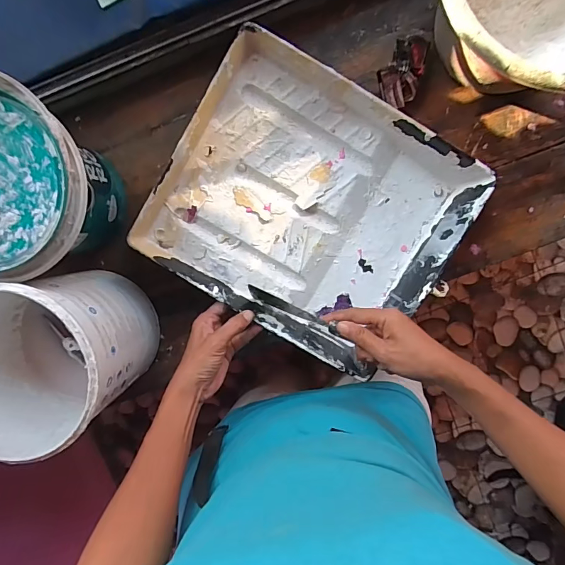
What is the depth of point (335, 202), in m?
0.448
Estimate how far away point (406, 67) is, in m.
0.462
